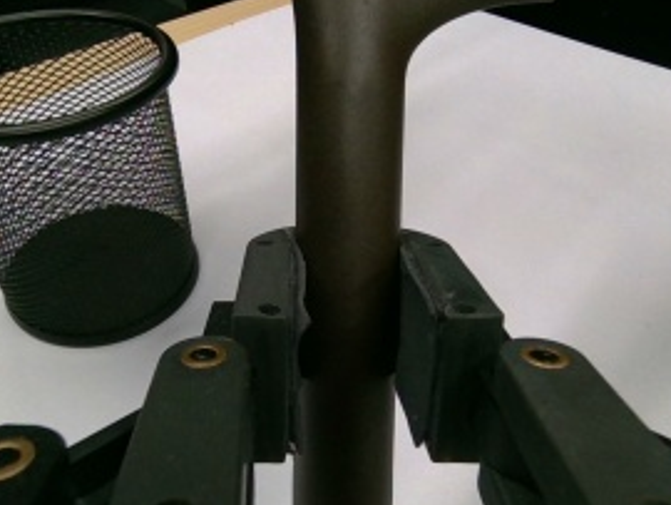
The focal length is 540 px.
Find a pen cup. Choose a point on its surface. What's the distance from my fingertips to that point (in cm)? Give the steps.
Where the fingertips would meet: pixel (358, 285), depth ≈ 11.2 cm
Pen cup: pixel (26, 95), depth ≈ 20.3 cm
Ahead = object depth − fingertip depth = 20.3 − 11.2 = 9.1 cm
Right of the fingertips ≈ -11.8 cm
Down from the fingertips ≈ -7.0 cm
Straight-line distance = √(ahead² + right² + down²) = √(9.1² + (-11.8)² + (-7.0)²) = 16.5 cm
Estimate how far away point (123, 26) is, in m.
0.20
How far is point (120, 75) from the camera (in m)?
0.21
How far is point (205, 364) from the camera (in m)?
0.07
